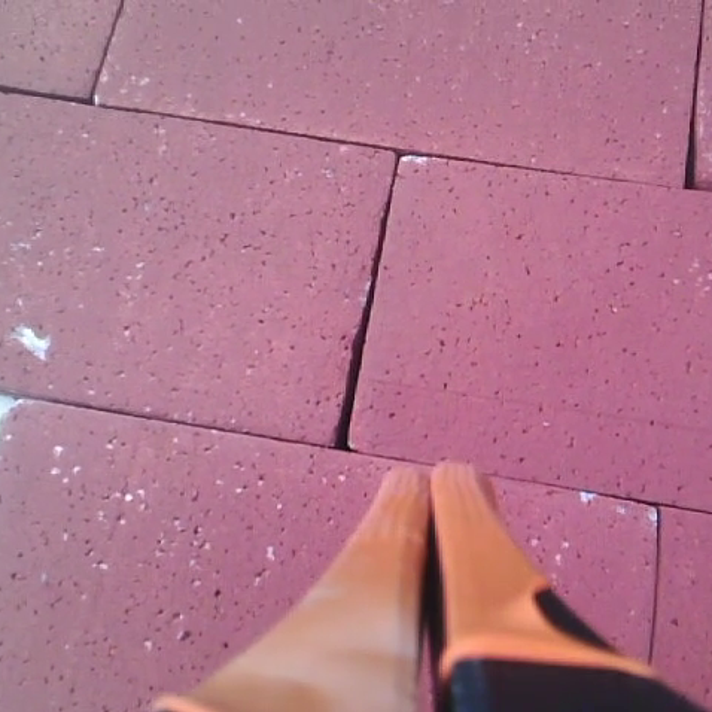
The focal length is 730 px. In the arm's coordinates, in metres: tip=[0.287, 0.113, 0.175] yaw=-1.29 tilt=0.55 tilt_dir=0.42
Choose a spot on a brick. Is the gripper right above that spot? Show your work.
Brick: pixel (663, 346)
Going straight down, the gripper lands at: (457, 492)
Gap right in the picture ≈ 0.075 m
Gap up in the picture ≈ 0.053 m
Picture right, in the arm's axes = (cos(yaw), sin(yaw)) = (cos(-1.29), sin(-1.29)) = (0.277, -0.961)
Picture up, in the arm's axes = (-sin(yaw), cos(yaw)) = (0.961, 0.277)
Move = gap right · picture right + gap up · picture up = 0.075 · (0.277, -0.961) + 0.053 · (0.961, 0.277) = (0.072, -0.057) m
New position = tip + move = (0.287, 0.113) + (0.072, -0.057) = (0.359, 0.056) m
Distance to move = √(0.072² + (-0.057)²) = 0.092 m
Lined up (within 0.02 m)? 0.092 ≥ 0.02, so no
